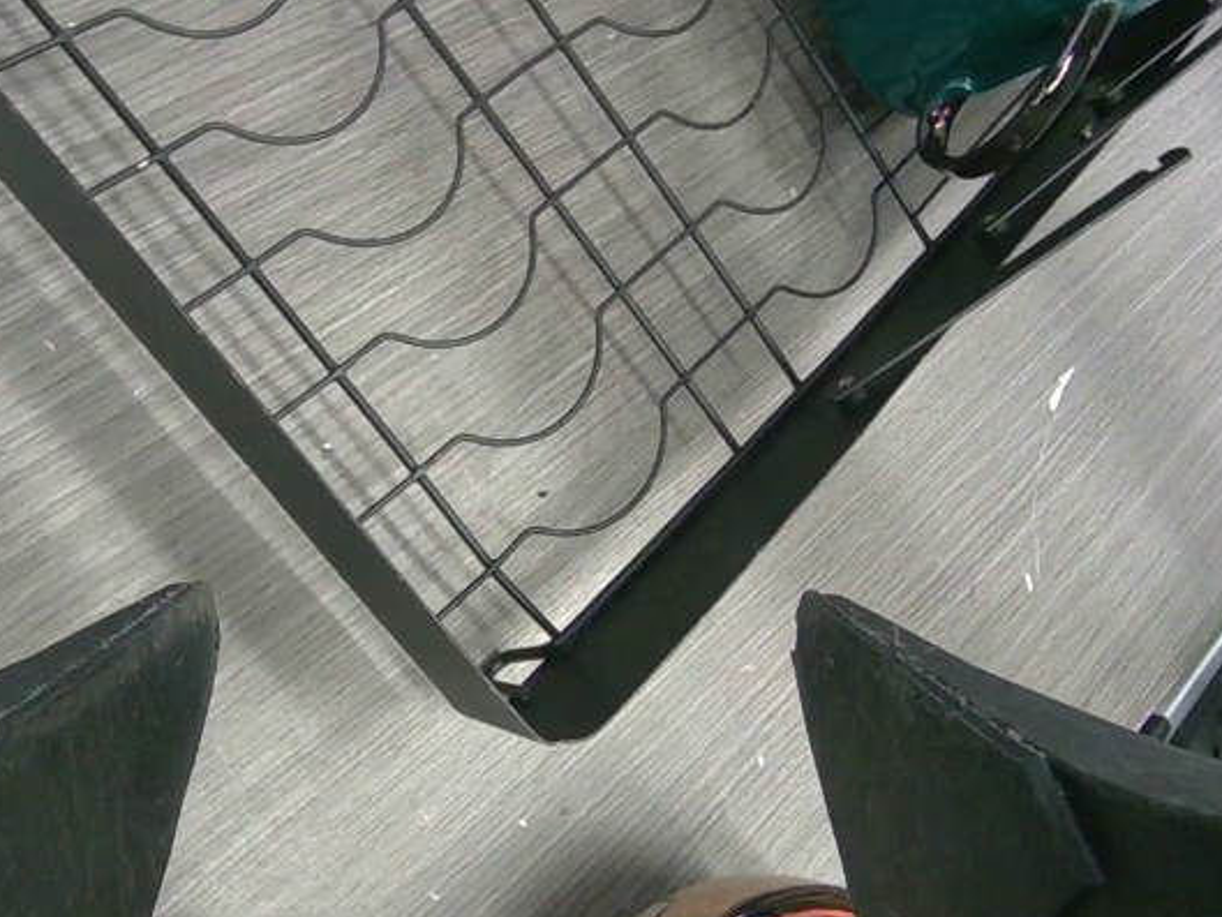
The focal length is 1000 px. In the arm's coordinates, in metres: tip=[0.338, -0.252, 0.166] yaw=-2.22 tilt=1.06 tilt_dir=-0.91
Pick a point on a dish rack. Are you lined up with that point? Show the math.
Dish rack: pixel (537, 493)
Spot straight below the gripper: (281, 610)
Error right in the image ~ 0.071 m
Error up in the image ~ 0.036 m
Image right, in the arm's axes = (cos(yaw), sin(yaw)) = (cos(-2.22), sin(-2.22)) = (-0.605, -0.797)
Image up, in the arm's axes = (-sin(yaw), cos(yaw)) = (0.797, -0.605)
Move = error right * image right + error up * image up = 0.071 * (-0.605, -0.797) + 0.036 * (0.797, -0.605) = (-0.014, -0.078) m
Target = tip + move = (0.338, -0.252) + (-0.014, -0.078) = (0.324, -0.330) m
Distance to move = sqrt((-0.014)**2 + (-0.078)**2) = 0.079 m
Lined up (within 0.02 m)? 0.079 >= 0.02, so no
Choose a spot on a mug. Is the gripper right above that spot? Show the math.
Mug: pixel (964, 5)
Spot straight below the gripper: (281, 610)
Error right in the image ~ 0.197 m
Error up in the image ~ 0.197 m
Image right, in the arm's axes = (cos(yaw), sin(yaw)) = (cos(-2.22), sin(-2.22)) = (-0.605, -0.797)
Image up, in the arm's axes = (-sin(yaw), cos(yaw)) = (0.797, -0.605)
Move = error right * image right + error up * image up = 0.197 * (-0.605, -0.797) + 0.197 * (0.797, -0.605) = (0.038, -0.276) m
Target = tip + move = (0.338, -0.252) + (0.038, -0.276) = (0.376, -0.528) m
Distance to move = sqrt(0.038**2 + (-0.276)**2) = 0.279 m
Lined up (within 0.02 m)? 0.279 >= 0.02, so no
